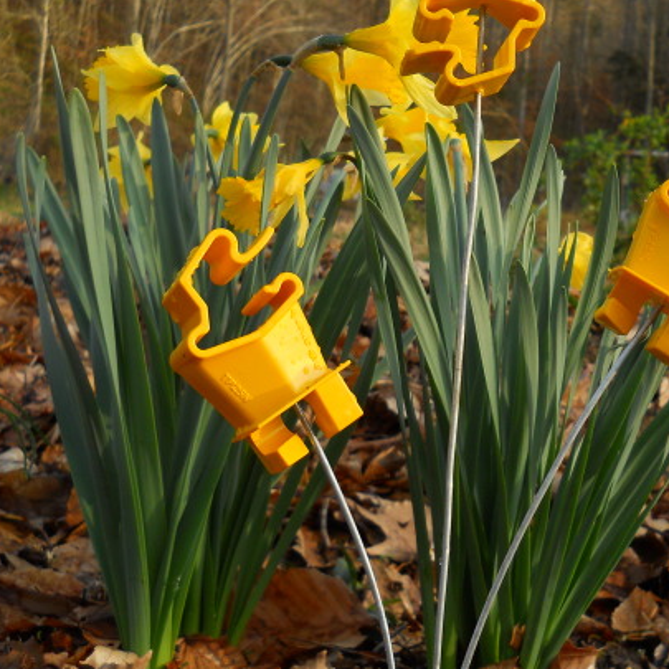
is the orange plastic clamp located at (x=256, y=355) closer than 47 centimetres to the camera No.
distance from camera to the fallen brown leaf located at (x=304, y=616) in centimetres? 100.5
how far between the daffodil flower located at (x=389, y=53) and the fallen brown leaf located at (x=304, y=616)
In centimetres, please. 40.2
